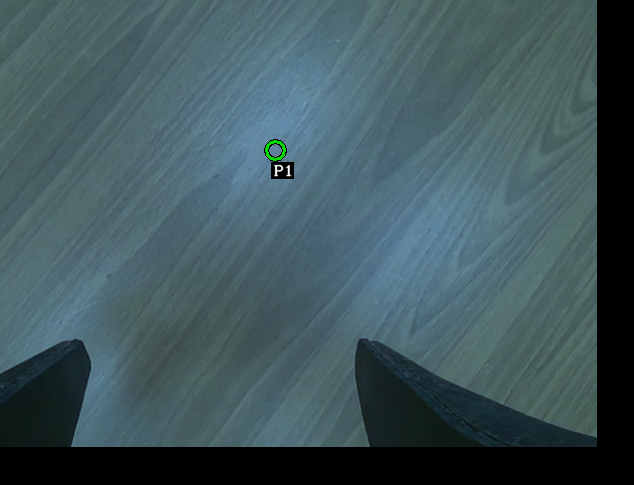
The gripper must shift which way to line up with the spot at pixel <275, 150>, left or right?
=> Right!
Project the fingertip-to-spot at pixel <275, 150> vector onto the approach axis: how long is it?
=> Approximately 14.0 centimetres.
